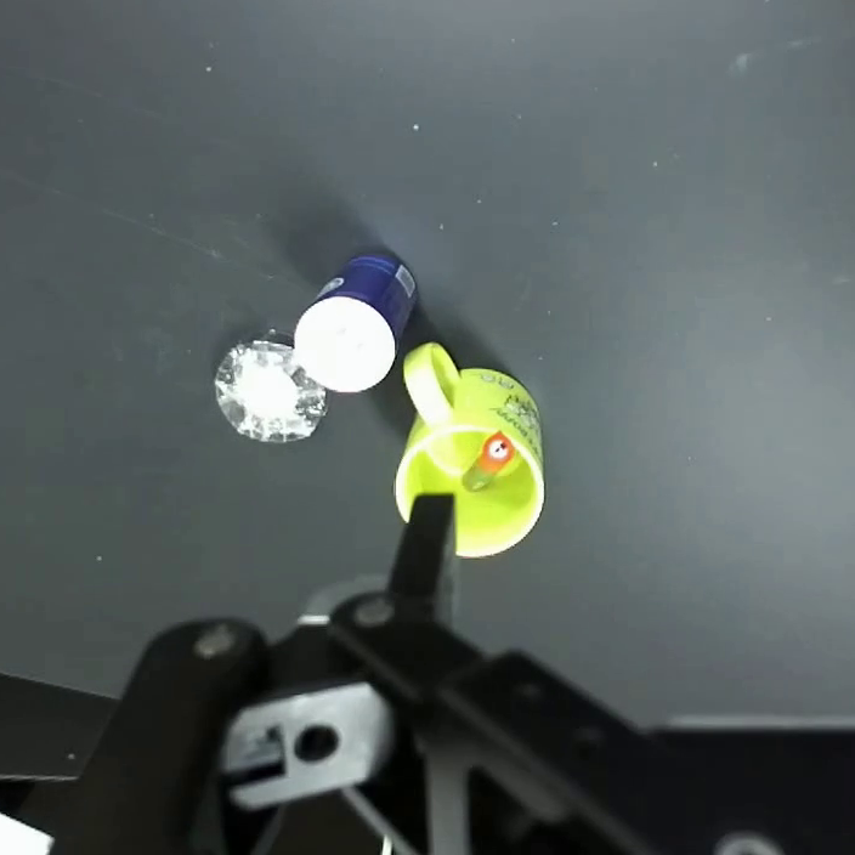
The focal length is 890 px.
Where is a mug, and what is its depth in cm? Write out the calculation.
Pixel: (490, 398)
Endpoints: (464, 558), (478, 369)
Size in pixels = √((478 - 464)² + (558 - 369)²) = 190 px
Real size ≈ 12.2 cm
Distance = focal length · real size / size in pixels = 890 · 12.2 / 190 = 57.1 cm
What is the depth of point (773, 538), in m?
0.65
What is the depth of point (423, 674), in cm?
10.1
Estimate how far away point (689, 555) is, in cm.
65.5
